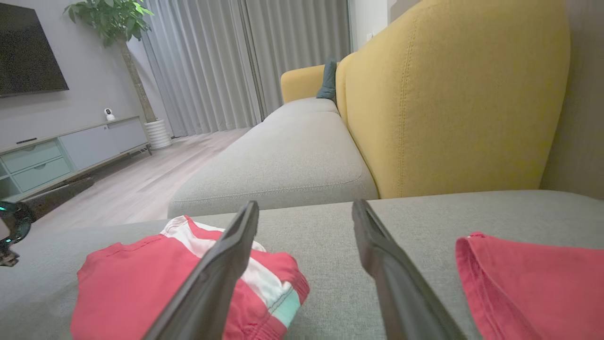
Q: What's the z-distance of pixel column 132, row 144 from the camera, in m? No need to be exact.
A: 2.63 m
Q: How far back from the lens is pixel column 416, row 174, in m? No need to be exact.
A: 0.47 m
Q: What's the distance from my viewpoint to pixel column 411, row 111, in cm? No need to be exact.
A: 42 cm
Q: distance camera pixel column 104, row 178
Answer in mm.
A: 2243 mm
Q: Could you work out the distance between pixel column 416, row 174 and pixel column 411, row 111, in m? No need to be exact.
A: 0.13 m
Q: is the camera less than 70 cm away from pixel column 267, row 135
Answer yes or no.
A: no
